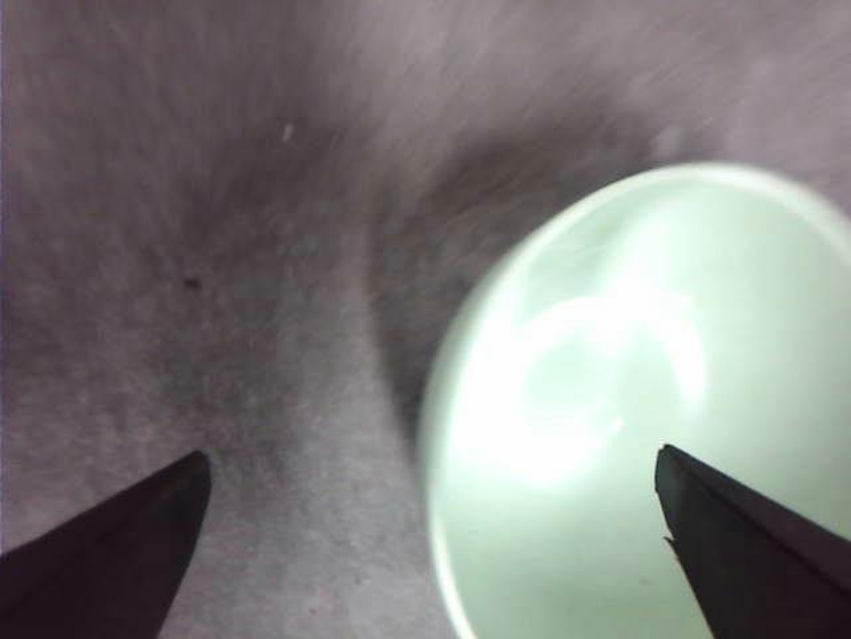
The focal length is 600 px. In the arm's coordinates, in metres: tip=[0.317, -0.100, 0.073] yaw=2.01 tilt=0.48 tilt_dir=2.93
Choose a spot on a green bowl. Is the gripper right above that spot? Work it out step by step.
Green bowl: at (674, 312)
Spot straight below the gripper: (383, 425)
Gap right in the picture ≈ 0.091 m
Gap up in the picture ≈ 0.032 m
Picture right, in the arm's axes = (cos(yaw), sin(yaw)) = (cos(2.01), sin(2.01)) = (-0.425, 0.905)
Picture up, in the arm's axes = (-sin(yaw), cos(yaw)) = (-0.905, -0.425)
Move = gap right × picture right + gap up × picture up = 0.091 × (-0.425, 0.905) + 0.032 × (-0.905, -0.425) = (-0.068, 0.069) m
New position = tip + move = (0.317, -0.100) + (-0.068, 0.069) = (0.249, -0.031) m
Distance to move = √((-0.068)² + 0.069²) = 0.097 m
Lined up (within 0.02 m)? 0.097 ≥ 0.02, so no
